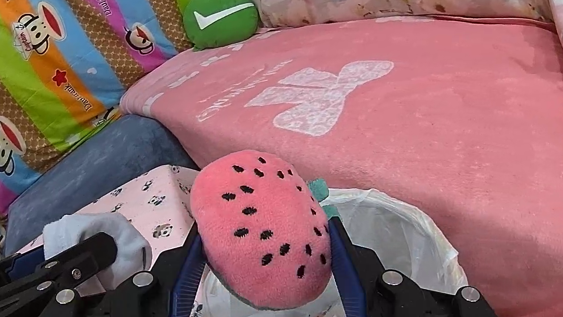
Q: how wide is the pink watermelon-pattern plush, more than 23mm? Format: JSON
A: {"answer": true}
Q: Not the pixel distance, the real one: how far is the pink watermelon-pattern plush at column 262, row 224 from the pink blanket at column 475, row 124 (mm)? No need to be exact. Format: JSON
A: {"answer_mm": 343}
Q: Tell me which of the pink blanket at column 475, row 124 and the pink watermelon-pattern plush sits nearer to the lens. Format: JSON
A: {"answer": "pink watermelon-pattern plush"}
